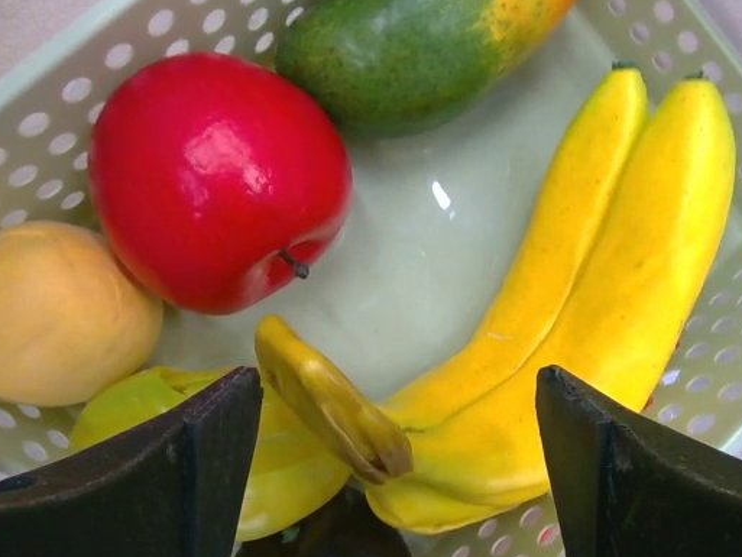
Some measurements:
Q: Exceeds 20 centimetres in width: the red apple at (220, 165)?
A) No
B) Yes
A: A)
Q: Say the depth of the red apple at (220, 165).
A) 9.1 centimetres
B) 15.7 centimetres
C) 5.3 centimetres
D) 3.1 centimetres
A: B)
